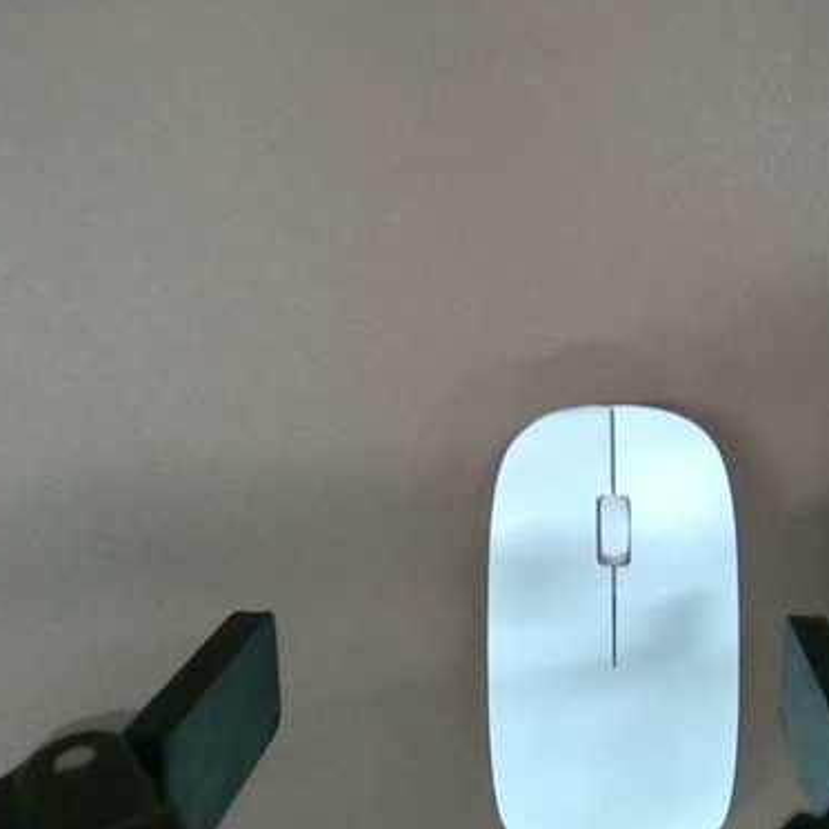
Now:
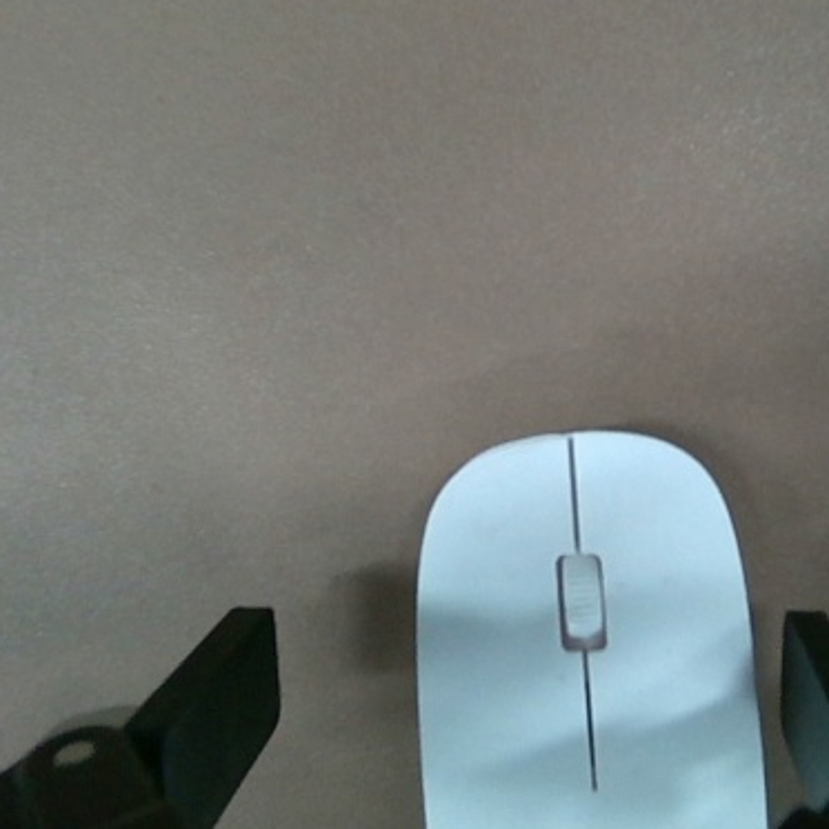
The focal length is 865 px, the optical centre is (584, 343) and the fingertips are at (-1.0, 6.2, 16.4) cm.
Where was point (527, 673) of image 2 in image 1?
[570, 583]
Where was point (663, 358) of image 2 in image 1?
[685, 353]
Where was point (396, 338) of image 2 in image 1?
[480, 324]
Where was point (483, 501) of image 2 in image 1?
[543, 452]
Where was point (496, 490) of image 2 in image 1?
[554, 444]
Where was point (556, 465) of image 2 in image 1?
[600, 429]
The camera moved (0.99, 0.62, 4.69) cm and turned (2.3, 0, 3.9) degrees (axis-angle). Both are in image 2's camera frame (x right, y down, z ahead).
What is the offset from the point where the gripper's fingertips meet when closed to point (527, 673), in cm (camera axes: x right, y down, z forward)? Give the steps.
Match in image 1: (570, 583)
Lens distortion: small
Without the rotation = (570, 583) rotated by (-2.3, 0, -3.9) degrees = (588, 621)
Parallax in x = 588 - 527 = 61 px
Pixels from centre = 588 - 584 = 4 px
Depth = (focal length × move right - pixels from centre × move ahead) / parallax = (865 × 0.99 - 4 × 4.69) / 61 = (856.35 - 18.76) / 61 = 837.59 / 61 = 13.7 cm
Right of the camera = (x - centre x) × depth / focal length = (527 - 584) × 13.7 / 865 = -0.9 cm
Down from the camera = (y - centre y) × depth / focal length = (673 - 343) × 13.7 / 865 = 5.2 cm
Offset = (right, down, depth) - fingertips = (-0.9, 5.2, 13.7) - (-1.0, 6.2, 16.4) = (0.1, -1.0, -2.7) cm
Would the fingertips close on that exact spot? maybe
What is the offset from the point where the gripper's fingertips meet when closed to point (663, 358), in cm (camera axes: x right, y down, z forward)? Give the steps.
Match in image 1: (685, 353)
Lens distortion: small
Without the rotation = (685, 353) rotated by (-2.3, 0, -3.9) degrees = (687, 381)
Parallax in x = 687 - 663 = 24 px
Pixels from centre = 687 - 584 = 103 px
Depth = (focal length × move right - pixels from centre × move ahead) / parallax = (865 × 0.99 - 103 × 4.69) / 24 = (856.35 - 483.07) / 24 = 373.28 / 24 = 15.6 cm
Right of the camera = (x - centre x) × depth / focal length = (663 - 584) × 15.6 / 865 = 1.4 cm
Down from the camera = (y - centre y) × depth / focal length = (358 - 343) × 15.6 / 865 = 0.3 cm
Offset = (right, down, depth) - fingertips = (1.4, 0.3, 15.6) - (-1.0, 6.2, 16.4) = (2.4, -5.9, -0.8) cm
Would the fingertips close on that exact spot? no
